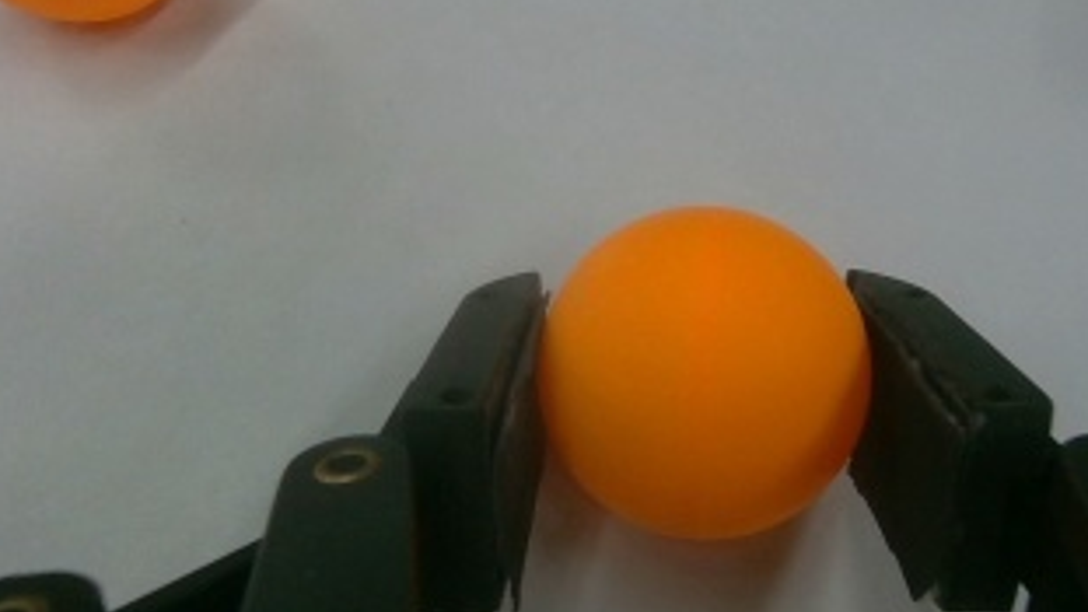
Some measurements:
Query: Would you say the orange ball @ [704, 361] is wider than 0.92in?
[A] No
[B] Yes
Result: [B] Yes
